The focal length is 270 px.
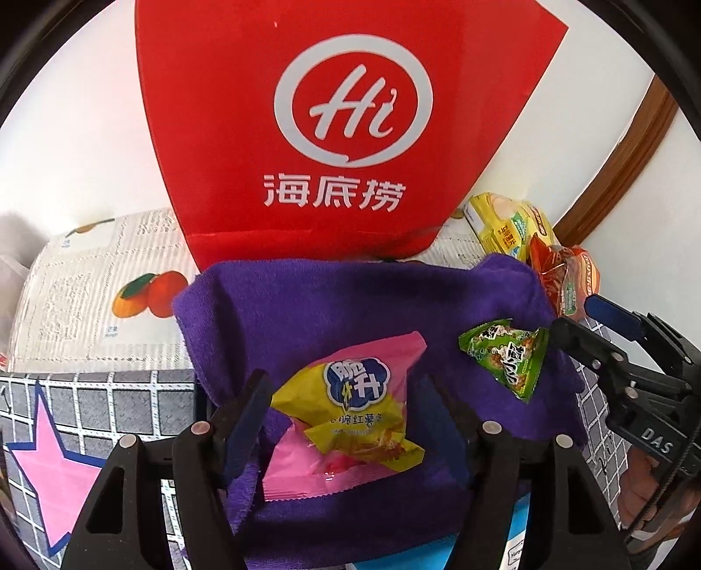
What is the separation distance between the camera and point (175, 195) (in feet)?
0.454

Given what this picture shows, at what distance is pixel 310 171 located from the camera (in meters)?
0.148

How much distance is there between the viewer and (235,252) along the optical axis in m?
0.199

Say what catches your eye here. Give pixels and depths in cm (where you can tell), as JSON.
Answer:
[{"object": "purple towel", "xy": [350, 302], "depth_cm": 21.3}, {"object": "pink star", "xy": [47, 473]}]

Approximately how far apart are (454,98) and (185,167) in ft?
0.525

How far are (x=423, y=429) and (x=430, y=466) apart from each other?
0.030m

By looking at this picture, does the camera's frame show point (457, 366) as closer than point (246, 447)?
No

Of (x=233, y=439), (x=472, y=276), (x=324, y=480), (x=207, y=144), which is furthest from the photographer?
(x=472, y=276)

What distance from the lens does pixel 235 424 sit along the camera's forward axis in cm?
7.4

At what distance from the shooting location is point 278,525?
0.128 meters

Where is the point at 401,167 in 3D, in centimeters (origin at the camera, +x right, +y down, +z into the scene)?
(3.6, -8.8, 15.4)

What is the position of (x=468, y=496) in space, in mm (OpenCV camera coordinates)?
(94, 148, 151)

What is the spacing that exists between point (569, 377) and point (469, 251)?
0.195 meters

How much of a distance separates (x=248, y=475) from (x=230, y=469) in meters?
0.084

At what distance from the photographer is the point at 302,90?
0.097 metres

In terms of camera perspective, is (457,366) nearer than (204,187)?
No

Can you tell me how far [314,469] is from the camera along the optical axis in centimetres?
12.7

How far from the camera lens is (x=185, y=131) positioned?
0.101 meters
